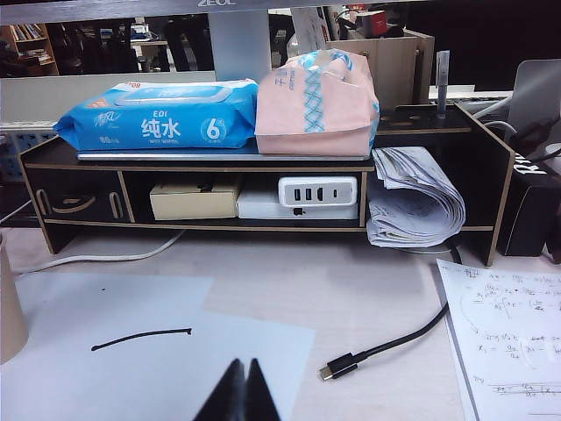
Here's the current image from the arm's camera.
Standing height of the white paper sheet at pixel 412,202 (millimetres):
109
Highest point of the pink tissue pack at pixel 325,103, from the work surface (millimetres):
192
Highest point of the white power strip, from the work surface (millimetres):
91
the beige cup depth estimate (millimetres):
324
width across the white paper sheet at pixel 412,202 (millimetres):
84
